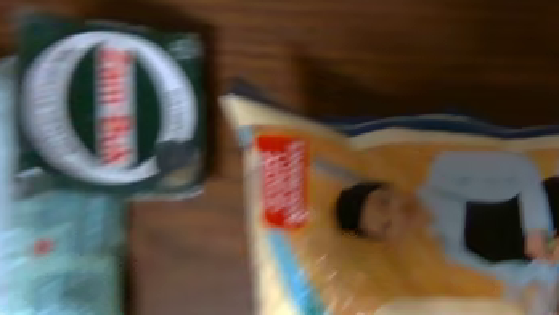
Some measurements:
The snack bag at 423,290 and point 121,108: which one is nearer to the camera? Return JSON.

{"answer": "snack bag at 423,290"}

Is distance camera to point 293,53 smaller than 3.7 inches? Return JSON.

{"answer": false}

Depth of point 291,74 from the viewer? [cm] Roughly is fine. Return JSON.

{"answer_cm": 23}

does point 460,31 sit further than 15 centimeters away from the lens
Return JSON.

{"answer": true}

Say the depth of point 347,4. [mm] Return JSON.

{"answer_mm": 229}

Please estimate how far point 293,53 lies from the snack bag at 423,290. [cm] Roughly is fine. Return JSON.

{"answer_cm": 12}

